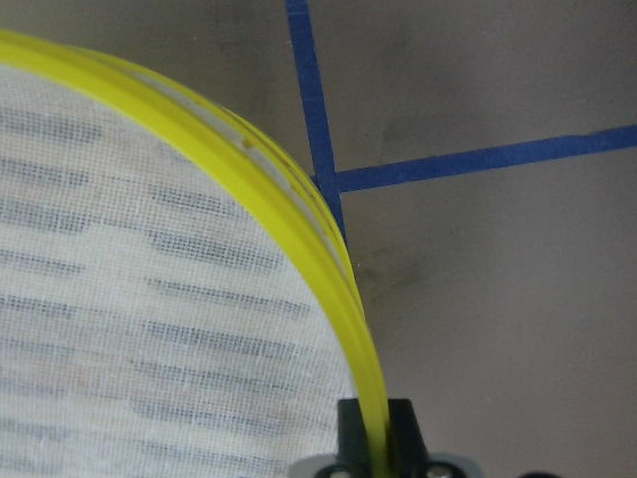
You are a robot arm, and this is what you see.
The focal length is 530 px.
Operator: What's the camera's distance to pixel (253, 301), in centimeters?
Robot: 16.1 cm
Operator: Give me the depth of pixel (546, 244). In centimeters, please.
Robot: 25.0 cm
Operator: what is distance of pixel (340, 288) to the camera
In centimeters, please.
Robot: 12.6 cm
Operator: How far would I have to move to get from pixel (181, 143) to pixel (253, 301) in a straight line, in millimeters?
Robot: 61 mm
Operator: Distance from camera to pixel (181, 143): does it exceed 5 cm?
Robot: Yes
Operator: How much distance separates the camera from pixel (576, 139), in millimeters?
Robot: 238 mm
